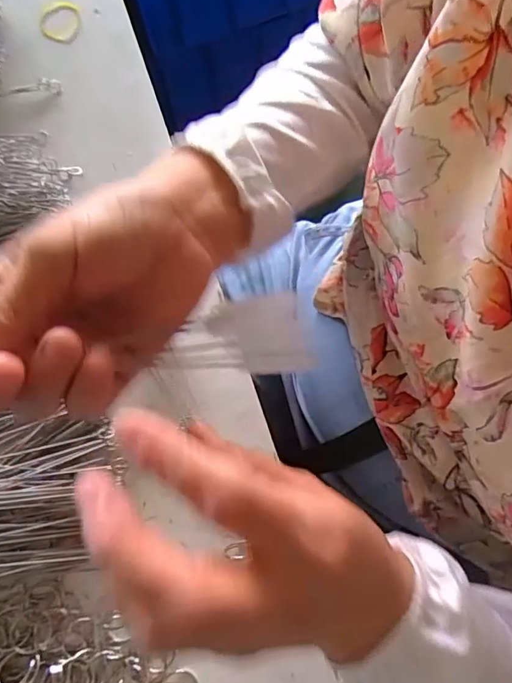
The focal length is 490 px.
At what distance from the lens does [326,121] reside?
0.892 ft

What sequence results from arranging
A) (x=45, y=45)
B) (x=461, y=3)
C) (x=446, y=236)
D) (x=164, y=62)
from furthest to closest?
(x=164, y=62)
(x=45, y=45)
(x=446, y=236)
(x=461, y=3)

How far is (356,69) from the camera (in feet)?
0.90

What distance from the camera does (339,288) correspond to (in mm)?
367

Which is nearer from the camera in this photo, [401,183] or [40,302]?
[40,302]

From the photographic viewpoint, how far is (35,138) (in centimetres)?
41.0

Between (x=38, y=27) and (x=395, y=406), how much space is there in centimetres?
44.1

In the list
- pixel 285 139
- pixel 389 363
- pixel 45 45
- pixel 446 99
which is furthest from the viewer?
pixel 45 45

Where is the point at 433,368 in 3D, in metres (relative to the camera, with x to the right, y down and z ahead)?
(0.092, 0.014, 0.249)

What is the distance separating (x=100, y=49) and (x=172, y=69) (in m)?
0.86

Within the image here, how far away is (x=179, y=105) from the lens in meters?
1.33

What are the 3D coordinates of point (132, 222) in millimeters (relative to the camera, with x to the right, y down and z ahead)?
(-46, -45, 187)

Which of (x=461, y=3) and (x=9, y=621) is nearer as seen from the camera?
(x=461, y=3)

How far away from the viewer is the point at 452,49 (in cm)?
18.7

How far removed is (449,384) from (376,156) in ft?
0.40

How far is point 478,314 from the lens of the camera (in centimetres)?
20.8

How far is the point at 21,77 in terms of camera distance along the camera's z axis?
413 millimetres

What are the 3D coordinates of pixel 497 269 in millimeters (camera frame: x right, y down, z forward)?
(100, -30, 199)

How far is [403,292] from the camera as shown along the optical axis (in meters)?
0.25

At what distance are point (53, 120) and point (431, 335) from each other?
14.13 inches

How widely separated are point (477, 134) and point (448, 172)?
0.02m

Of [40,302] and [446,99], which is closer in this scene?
[40,302]

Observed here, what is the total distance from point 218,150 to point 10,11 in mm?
341
